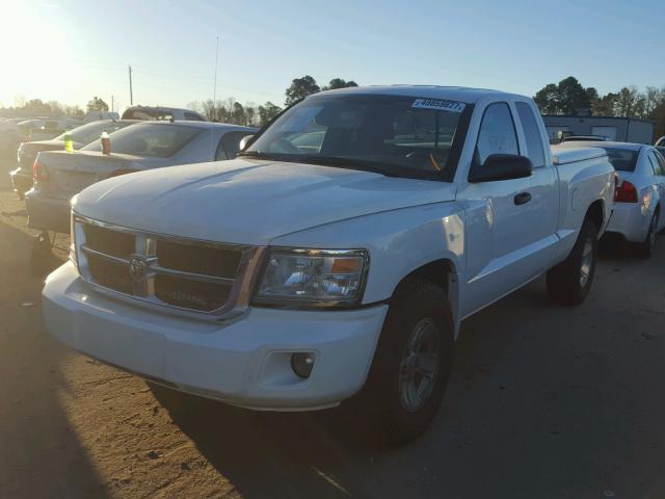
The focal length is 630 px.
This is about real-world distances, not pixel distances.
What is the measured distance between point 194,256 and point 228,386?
59cm

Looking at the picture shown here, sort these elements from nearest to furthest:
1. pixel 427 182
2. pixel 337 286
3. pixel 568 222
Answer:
1. pixel 337 286
2. pixel 427 182
3. pixel 568 222

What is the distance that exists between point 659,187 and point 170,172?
794 centimetres

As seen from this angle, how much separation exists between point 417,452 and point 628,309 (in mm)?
3848

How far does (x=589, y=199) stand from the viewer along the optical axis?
5.85 m

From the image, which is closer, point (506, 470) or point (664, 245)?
point (506, 470)

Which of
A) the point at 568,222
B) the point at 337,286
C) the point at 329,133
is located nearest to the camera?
the point at 337,286

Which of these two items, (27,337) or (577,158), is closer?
(27,337)

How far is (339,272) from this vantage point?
8.86ft

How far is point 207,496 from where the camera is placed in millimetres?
2795

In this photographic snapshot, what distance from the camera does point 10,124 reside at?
33031 mm

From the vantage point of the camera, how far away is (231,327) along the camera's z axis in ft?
8.59

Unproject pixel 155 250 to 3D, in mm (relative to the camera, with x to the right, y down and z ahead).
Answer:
(-805, 2, 2859)

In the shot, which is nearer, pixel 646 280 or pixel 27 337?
pixel 27 337

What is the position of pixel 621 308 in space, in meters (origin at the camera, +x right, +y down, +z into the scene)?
(2.85, 0.58, 6.20)

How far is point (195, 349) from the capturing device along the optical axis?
2.58 meters

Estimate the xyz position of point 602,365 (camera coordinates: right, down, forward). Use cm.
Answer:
(198, 85, 462)

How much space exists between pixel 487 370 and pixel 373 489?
1.83m

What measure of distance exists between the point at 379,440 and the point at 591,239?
3.89 metres

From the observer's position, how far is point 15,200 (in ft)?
39.0

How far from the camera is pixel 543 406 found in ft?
12.7

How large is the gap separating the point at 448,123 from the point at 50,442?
2915 millimetres

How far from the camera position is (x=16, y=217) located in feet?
31.8
